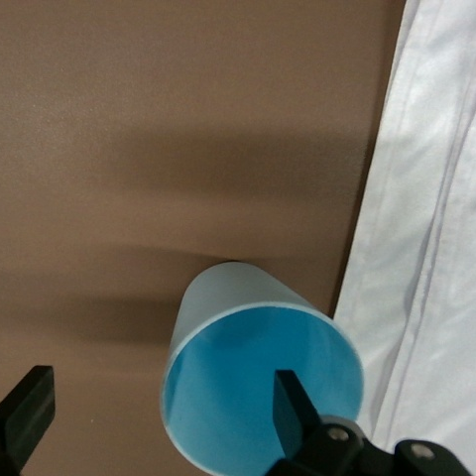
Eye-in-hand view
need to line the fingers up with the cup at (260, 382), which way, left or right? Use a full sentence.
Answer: In this image, the cup at (260, 382) sits on the gripper's right.
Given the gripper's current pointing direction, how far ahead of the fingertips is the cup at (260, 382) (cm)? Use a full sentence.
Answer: Along where the gripper points, the separation between its tips and the cup at (260, 382) is 3.3 cm.
